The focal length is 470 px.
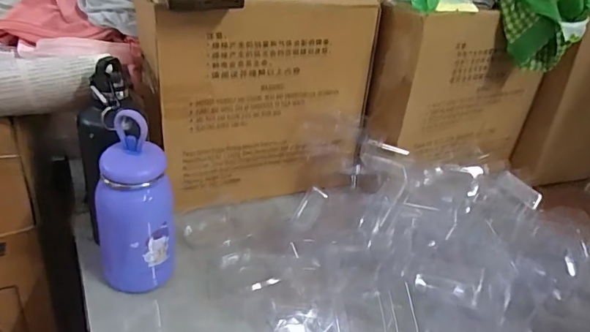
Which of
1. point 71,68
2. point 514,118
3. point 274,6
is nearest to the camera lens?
point 71,68

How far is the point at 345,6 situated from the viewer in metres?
0.581

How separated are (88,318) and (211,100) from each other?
27.5 centimetres

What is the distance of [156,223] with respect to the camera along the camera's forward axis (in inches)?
18.08

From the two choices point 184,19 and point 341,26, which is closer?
point 184,19

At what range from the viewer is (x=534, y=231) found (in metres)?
0.499

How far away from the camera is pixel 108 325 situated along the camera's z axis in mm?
462

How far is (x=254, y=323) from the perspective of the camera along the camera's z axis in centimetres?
47.5

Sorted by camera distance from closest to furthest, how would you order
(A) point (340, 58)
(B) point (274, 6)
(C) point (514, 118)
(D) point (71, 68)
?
(D) point (71, 68) < (B) point (274, 6) < (A) point (340, 58) < (C) point (514, 118)

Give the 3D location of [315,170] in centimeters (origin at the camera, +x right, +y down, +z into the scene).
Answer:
(2.9, 0.7, 65.8)

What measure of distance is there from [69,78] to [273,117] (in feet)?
0.806

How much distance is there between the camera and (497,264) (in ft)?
1.582

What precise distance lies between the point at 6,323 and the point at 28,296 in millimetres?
52

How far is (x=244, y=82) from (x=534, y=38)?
384mm

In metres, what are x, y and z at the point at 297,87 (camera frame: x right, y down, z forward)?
(0.003, -0.103, 0.611)

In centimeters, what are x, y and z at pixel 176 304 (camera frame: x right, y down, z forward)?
(-12.5, 14.7, 49.5)

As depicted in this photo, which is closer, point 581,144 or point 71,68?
point 71,68

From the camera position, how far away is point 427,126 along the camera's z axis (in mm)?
657

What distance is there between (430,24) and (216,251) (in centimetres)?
37.5

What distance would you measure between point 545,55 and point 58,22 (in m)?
0.667

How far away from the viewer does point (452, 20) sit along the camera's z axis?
1.904 feet

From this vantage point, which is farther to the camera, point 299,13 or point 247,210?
point 247,210

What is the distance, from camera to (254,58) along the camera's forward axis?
56.3cm
